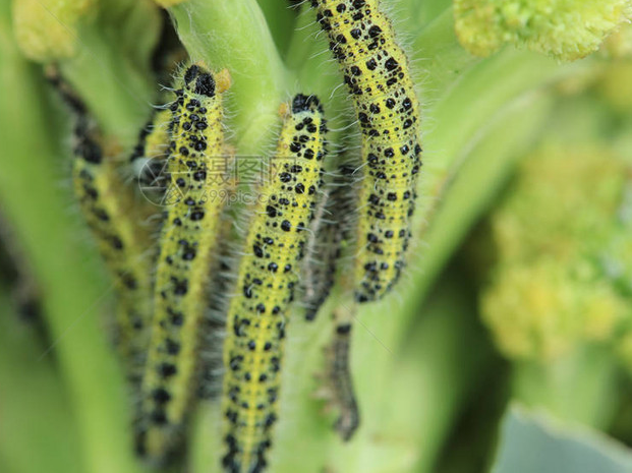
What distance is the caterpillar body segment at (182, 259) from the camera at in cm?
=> ~9.9 cm
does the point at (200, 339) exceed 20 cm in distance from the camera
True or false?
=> false
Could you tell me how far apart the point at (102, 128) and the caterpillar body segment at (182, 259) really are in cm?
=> ~1.5 cm
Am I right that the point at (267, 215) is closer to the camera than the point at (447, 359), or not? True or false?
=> true
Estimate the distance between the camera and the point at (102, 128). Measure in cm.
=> ~10.6 cm
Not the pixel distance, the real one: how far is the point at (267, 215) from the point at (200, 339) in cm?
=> ~1.7 cm
